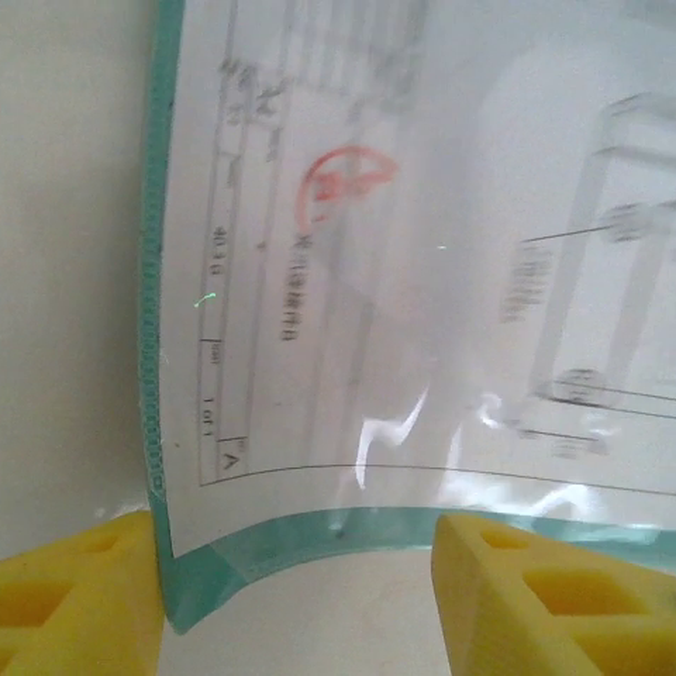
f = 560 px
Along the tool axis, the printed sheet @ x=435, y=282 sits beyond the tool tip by 4.8 centimetres.
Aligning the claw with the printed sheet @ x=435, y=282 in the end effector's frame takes 3.0 centimetres to the right and 2.9 centimetres up.
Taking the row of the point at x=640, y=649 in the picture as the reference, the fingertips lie above it.
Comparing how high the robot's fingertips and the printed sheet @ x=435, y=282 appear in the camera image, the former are lower.
